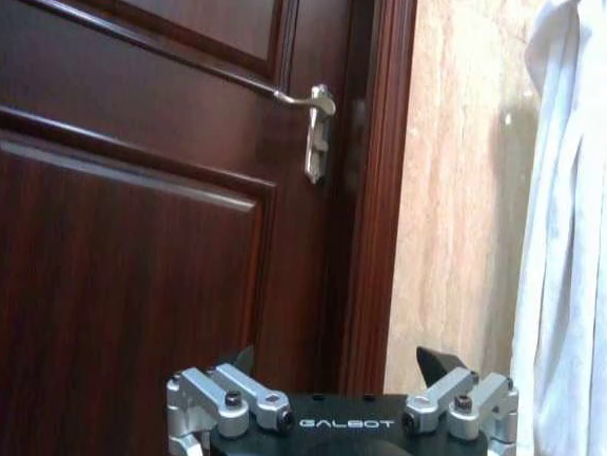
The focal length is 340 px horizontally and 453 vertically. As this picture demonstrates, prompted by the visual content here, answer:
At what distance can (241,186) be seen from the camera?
0.636 meters

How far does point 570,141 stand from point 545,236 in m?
0.124

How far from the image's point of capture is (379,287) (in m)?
0.574

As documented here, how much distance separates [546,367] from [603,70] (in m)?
0.378

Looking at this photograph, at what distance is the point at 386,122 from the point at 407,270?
203 millimetres

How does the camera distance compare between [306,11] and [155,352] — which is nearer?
[155,352]

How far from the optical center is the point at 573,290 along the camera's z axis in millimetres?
499

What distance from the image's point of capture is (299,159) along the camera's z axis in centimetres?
67.1

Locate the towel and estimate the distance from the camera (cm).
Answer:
(593, 247), 49.4 cm

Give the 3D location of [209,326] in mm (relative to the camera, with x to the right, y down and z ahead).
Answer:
(-164, 131, 607)

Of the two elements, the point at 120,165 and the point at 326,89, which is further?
the point at 326,89

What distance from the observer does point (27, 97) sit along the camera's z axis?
544 millimetres

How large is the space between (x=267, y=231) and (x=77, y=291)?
0.312 meters

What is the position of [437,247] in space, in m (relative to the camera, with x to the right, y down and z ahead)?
(0.260, 0.028, 0.639)

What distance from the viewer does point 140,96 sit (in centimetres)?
59.2

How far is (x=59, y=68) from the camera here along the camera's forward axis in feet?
1.832

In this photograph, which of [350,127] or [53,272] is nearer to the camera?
[53,272]

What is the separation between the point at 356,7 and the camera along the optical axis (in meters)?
0.700
